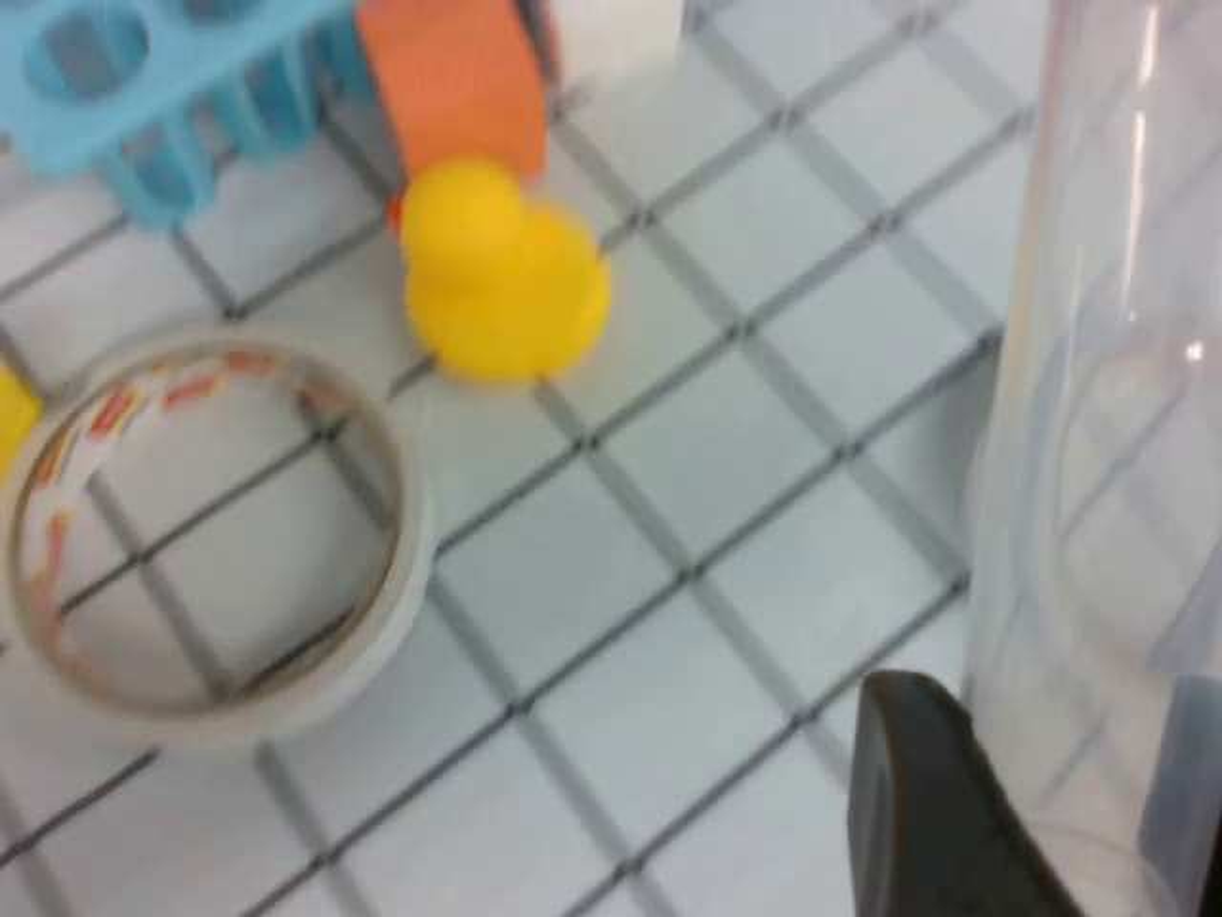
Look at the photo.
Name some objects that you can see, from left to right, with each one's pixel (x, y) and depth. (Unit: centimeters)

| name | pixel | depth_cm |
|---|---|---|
| yellow object | [20, 409] | 25.1 |
| roll of tape | [41, 667] | 23.4 |
| blue plastic rack | [113, 88] | 25.8 |
| orange block | [455, 77] | 26.5 |
| yellow object | [503, 285] | 25.9 |

